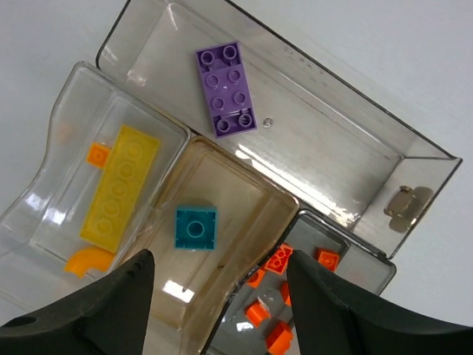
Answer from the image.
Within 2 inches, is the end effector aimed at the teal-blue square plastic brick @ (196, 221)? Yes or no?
no
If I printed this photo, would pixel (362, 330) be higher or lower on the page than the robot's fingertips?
Pixel (362, 330) is lower in the photo.
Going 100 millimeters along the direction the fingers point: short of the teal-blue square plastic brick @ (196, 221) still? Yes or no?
no
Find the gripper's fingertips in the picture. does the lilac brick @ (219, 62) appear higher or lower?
In the picture, the lilac brick @ (219, 62) appears higher than the gripper's fingertips.
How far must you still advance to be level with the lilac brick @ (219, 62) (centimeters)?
15.8 centimeters more.
